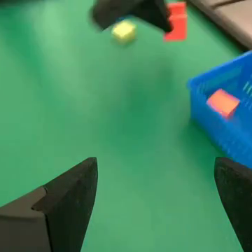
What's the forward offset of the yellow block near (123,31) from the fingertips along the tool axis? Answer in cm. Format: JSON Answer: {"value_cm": 32.3}
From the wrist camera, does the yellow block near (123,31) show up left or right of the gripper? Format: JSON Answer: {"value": "left"}
